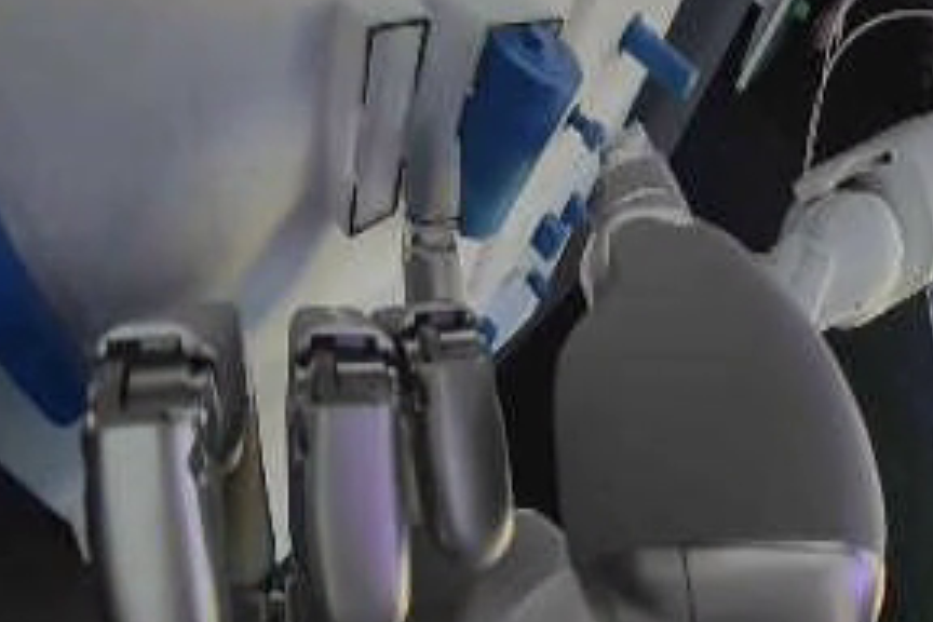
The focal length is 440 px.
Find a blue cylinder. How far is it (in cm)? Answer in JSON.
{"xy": [526, 79], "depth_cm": 11.4}
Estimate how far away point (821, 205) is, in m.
0.29
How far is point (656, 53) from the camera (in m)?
0.20
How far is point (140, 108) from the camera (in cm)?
6.6
